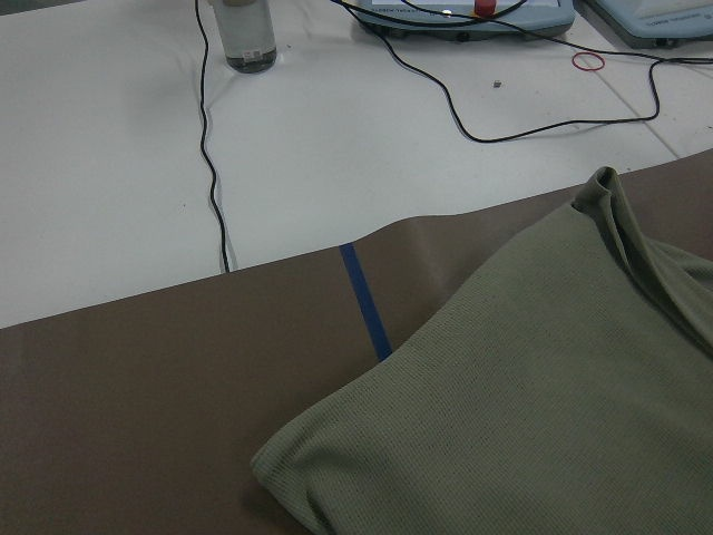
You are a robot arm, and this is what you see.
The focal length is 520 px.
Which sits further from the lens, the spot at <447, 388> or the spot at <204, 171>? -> spot at <204, 171>
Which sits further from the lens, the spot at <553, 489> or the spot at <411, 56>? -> spot at <411, 56>
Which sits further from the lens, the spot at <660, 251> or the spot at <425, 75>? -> spot at <425, 75>
